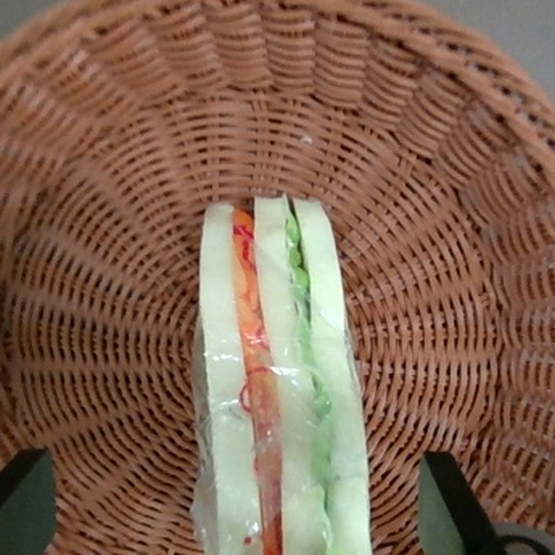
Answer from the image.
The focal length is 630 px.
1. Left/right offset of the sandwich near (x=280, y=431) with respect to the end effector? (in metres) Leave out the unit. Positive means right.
0.010
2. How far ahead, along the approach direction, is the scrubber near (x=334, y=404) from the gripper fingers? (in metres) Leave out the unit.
No scrubber visible.
